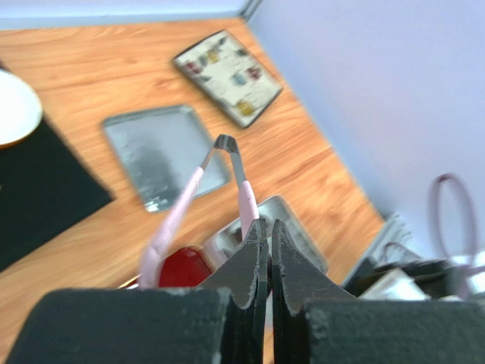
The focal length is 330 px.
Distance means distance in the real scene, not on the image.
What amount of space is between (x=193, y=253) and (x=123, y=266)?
10.8 centimetres

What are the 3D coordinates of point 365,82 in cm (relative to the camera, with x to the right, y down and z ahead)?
(30.7, -24.7, 79.3)

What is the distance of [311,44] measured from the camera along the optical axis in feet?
2.78

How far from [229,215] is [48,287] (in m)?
0.30

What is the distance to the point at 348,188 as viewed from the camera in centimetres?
84.8

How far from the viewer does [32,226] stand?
1.464 ft

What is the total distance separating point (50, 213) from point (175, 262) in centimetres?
18.5

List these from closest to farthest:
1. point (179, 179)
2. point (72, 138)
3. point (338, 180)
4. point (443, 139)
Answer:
point (72, 138), point (179, 179), point (443, 139), point (338, 180)

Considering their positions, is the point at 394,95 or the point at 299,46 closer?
the point at 394,95

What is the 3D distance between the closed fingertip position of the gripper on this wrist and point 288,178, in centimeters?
60.4

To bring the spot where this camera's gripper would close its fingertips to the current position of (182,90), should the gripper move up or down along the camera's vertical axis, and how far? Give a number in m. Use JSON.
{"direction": "up", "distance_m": 0.209}

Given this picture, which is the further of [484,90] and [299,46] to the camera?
[299,46]

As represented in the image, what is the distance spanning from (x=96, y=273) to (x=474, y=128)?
2.570 feet

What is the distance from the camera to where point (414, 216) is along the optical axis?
0.84 m

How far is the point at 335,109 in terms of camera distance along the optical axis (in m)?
0.87

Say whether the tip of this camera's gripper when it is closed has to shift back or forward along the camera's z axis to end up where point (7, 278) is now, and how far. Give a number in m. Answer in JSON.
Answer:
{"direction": "forward", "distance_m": 0.271}

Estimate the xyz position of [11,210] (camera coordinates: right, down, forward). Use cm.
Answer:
(-29.3, 3.6, 44.3)

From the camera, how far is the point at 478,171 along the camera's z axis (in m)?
0.70

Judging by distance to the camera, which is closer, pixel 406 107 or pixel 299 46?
pixel 406 107

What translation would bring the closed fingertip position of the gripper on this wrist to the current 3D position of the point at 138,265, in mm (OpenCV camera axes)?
(-166, 103, 353)

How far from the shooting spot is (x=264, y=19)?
90.5cm

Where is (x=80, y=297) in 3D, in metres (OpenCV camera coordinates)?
(-0.016, 0.012, 0.034)

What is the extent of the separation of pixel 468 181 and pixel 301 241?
1.447ft

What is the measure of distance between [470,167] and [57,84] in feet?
2.79

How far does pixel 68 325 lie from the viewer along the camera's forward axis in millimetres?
32

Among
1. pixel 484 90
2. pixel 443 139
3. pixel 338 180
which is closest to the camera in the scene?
pixel 484 90

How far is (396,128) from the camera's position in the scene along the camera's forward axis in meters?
0.79
